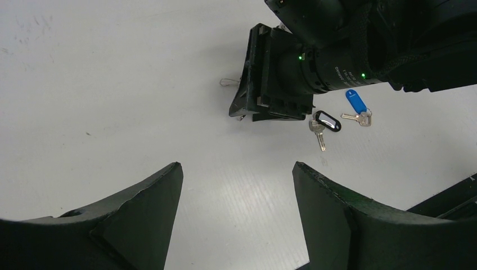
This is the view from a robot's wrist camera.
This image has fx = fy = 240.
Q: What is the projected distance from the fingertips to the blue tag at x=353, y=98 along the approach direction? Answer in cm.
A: approx. 23.6 cm
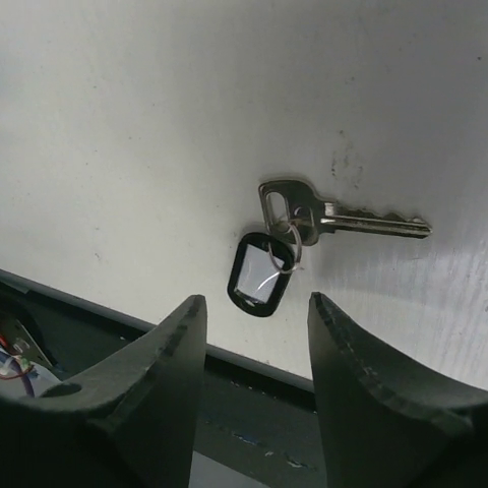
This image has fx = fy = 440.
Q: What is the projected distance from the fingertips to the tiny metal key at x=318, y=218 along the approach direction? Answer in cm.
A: approx. 1.3 cm
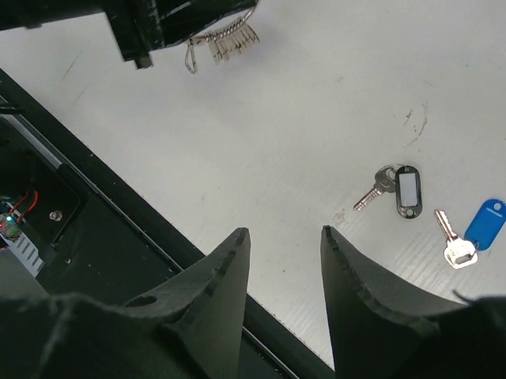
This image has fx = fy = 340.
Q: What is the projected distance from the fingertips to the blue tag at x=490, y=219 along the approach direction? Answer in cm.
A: approx. 8.7 cm
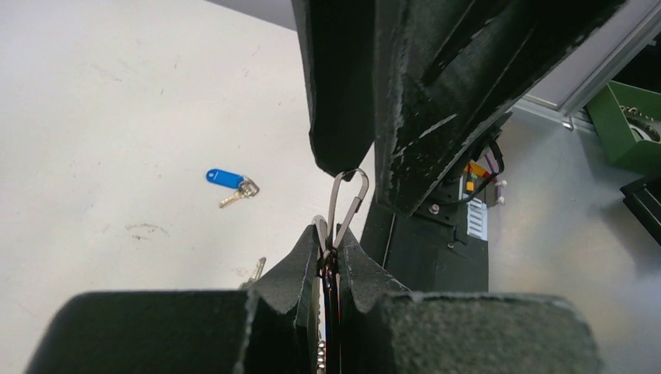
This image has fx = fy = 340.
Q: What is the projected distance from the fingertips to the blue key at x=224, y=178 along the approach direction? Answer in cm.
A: approx. 20.3 cm
